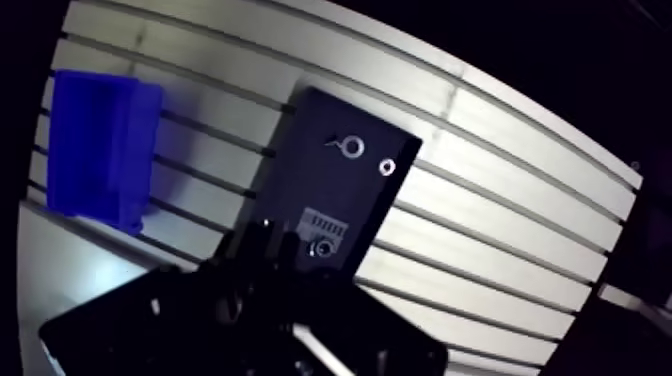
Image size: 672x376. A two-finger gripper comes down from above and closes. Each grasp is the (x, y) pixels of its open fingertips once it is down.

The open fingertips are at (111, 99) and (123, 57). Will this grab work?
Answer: Yes

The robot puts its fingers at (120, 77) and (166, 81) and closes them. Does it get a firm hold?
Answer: No

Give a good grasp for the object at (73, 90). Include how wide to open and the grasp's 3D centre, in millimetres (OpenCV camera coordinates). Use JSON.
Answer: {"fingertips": [[115, 157], [159, 163]], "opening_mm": 53, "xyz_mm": [-197, -38, 349]}

